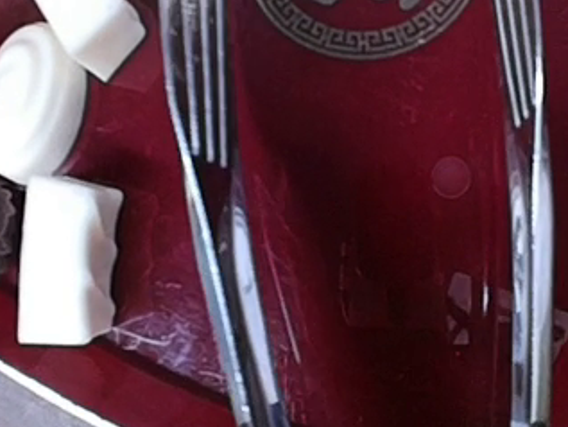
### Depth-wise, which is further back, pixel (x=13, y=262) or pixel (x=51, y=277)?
pixel (x=13, y=262)

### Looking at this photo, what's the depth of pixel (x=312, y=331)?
133mm

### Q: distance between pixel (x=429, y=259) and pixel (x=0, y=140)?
101mm

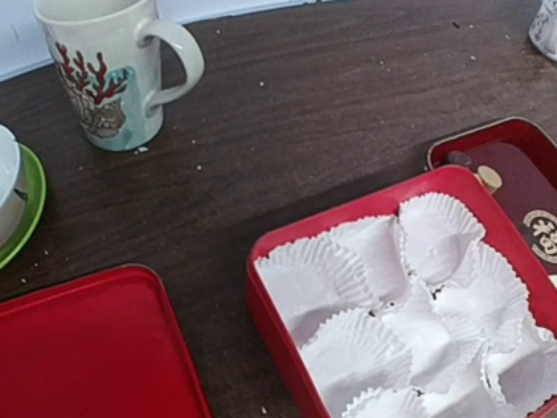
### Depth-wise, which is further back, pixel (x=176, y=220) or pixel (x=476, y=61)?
pixel (x=476, y=61)

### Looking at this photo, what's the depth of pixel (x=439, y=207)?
336mm

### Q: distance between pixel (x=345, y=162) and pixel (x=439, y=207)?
92mm

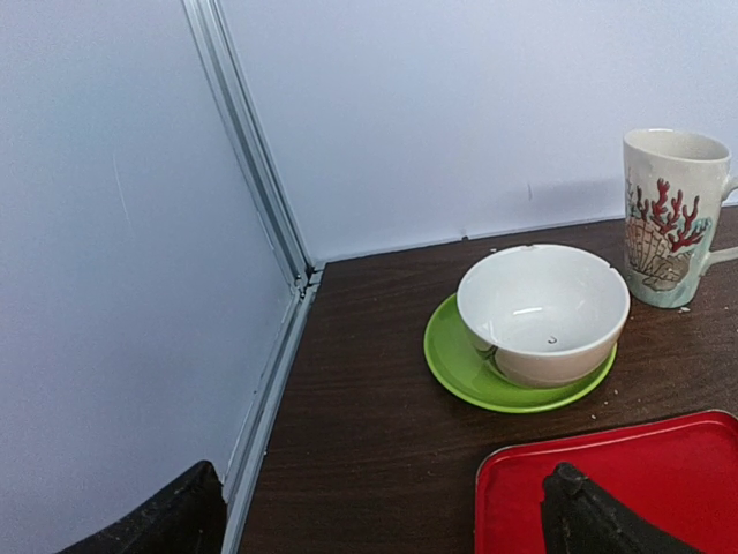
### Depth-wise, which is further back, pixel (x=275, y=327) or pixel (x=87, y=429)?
pixel (x=275, y=327)

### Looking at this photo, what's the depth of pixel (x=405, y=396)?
285mm

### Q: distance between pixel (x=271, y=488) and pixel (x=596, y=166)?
486mm

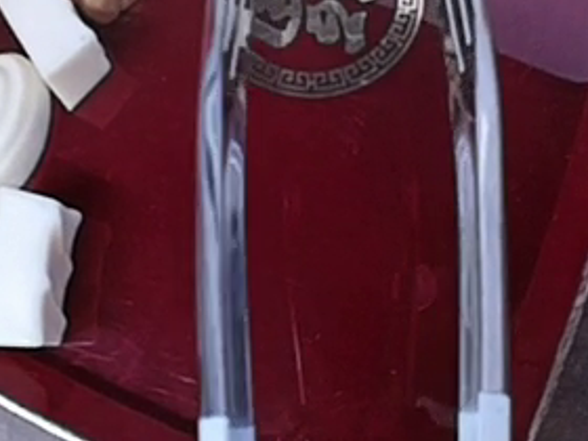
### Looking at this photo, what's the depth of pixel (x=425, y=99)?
168mm

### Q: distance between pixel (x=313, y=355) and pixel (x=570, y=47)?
99mm

